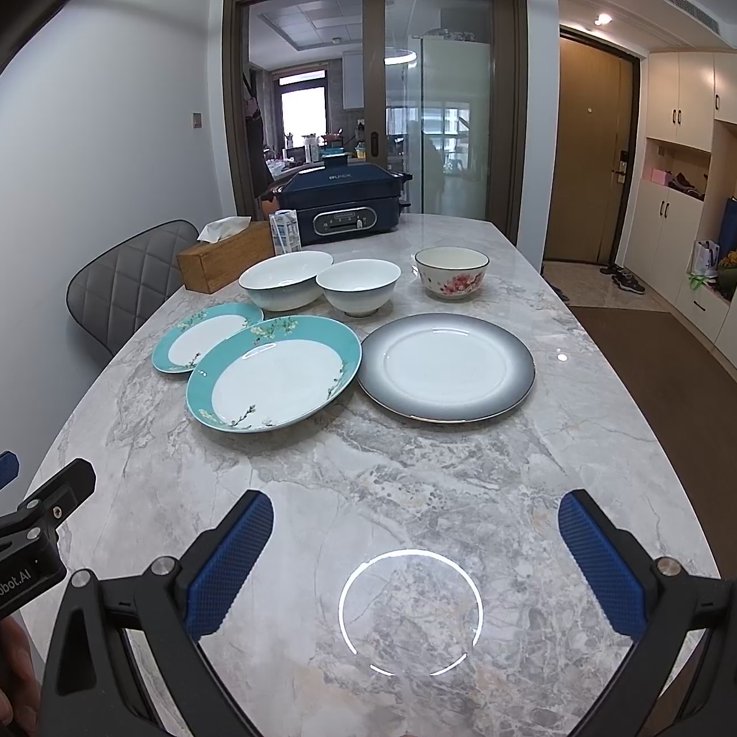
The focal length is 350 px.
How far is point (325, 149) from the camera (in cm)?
340.4
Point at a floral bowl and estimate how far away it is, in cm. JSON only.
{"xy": [452, 272], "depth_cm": 47.1}
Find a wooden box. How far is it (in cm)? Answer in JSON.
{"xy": [210, 267], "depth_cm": 57.5}
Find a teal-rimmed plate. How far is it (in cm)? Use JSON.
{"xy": [263, 380], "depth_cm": 37.7}
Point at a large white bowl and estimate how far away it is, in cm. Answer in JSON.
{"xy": [355, 280], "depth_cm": 50.8}
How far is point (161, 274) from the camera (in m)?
0.785
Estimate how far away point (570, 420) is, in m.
0.333
